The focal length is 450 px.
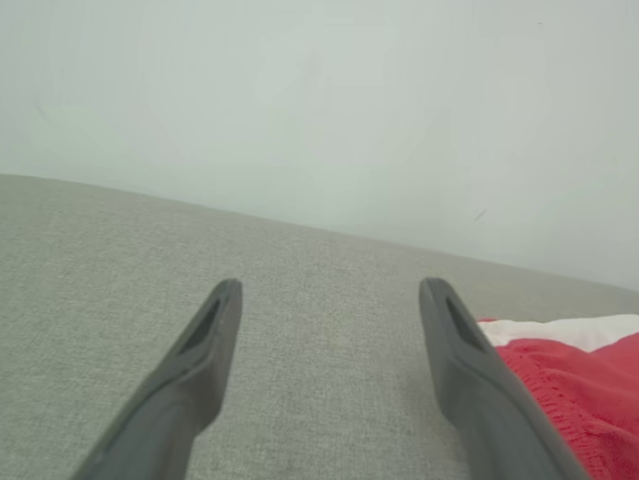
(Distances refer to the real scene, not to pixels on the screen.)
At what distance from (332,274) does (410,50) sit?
31.9 centimetres

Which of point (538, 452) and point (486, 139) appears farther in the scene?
point (486, 139)

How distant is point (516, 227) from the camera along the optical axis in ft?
2.07

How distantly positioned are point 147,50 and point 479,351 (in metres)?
0.56

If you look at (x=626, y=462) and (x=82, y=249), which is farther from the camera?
(x=82, y=249)

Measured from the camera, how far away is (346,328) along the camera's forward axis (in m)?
0.30

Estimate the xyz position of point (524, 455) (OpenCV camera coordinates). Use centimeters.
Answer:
(3.1, 3.2, 6.2)

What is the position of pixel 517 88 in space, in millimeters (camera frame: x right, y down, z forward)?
(243, -185, 555)

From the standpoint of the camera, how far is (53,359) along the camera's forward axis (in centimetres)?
23.5

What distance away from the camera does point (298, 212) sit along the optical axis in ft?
2.04

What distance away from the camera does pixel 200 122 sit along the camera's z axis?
572 millimetres

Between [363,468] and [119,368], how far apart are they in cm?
14.0

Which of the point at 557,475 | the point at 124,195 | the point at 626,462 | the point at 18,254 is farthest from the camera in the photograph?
the point at 124,195

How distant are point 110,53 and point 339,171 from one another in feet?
1.01

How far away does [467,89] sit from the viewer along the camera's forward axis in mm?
556

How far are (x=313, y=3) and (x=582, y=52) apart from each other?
0.32 m

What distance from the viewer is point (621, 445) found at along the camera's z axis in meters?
0.19

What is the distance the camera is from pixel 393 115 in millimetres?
569

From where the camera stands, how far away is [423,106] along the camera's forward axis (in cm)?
56.4

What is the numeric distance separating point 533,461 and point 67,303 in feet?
0.94

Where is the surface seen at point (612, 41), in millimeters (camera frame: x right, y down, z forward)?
(349, -236, 532)

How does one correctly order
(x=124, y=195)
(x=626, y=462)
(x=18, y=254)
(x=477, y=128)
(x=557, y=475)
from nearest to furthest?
(x=557, y=475)
(x=626, y=462)
(x=18, y=254)
(x=124, y=195)
(x=477, y=128)

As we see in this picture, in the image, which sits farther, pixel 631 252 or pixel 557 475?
pixel 631 252
